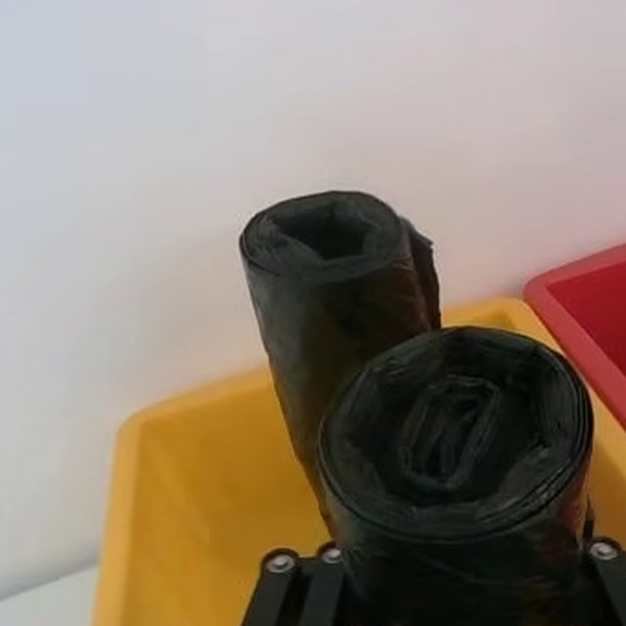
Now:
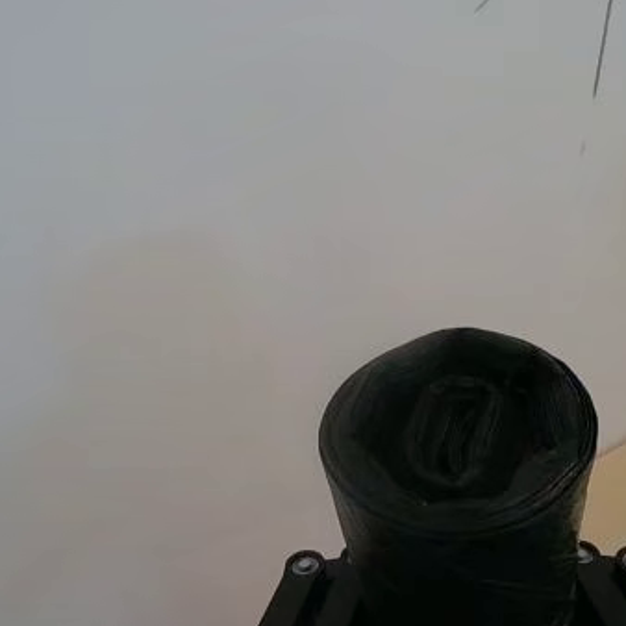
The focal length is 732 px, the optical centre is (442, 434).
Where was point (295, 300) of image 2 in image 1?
out of view
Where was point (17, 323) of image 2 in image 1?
out of view
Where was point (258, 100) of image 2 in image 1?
out of view
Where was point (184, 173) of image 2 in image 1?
out of view
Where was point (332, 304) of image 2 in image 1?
out of view
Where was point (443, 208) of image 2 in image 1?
out of view
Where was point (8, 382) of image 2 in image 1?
out of view
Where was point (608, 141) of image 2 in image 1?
out of view
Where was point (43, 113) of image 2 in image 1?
out of view
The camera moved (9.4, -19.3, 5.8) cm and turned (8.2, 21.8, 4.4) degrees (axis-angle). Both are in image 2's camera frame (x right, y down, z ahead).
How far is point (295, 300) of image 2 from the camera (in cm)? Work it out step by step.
Same point in image 1: out of view, so can't triangulate
Estimated depth ≈ 28.1 cm
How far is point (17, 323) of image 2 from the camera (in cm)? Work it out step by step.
Same point in image 1: out of view, so can't triangulate
Estimated depth ≈ 21.8 cm
